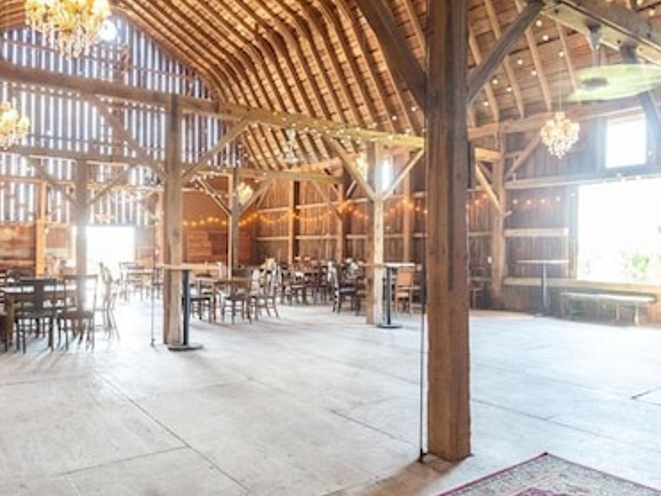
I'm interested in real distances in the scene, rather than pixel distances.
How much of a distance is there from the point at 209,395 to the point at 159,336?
3302 millimetres

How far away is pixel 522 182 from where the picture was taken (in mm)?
11290

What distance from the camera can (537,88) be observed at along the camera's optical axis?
35.1 ft

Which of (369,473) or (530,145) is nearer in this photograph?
(369,473)

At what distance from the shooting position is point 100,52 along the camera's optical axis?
55.4 ft

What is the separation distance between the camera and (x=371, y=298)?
29.3 ft

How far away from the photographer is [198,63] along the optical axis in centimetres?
1706

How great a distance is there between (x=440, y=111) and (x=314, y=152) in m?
13.3

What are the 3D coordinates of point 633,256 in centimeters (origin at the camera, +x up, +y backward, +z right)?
(-15, -975, 558)

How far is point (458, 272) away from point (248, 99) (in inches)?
556

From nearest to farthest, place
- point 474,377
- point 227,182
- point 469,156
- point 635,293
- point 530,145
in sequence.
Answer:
point 469,156 → point 474,377 → point 635,293 → point 530,145 → point 227,182

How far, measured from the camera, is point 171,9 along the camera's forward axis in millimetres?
14898

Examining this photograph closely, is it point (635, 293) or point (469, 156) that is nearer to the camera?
point (469, 156)

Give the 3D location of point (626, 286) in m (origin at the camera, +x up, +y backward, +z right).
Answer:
(-0.68, -9.44, 5.27)

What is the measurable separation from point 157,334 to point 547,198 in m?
8.10

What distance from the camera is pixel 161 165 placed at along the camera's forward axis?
6914 mm

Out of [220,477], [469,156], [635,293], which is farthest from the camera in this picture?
[635,293]

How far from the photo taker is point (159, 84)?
59.0 ft

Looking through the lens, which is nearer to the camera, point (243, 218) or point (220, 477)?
point (220, 477)

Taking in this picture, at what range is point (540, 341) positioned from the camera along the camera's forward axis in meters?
7.12

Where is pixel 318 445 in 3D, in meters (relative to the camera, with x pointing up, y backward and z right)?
(-1.18, -3.18, -0.07)

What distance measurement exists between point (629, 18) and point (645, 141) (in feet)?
19.7

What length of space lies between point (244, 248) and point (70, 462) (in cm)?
1665
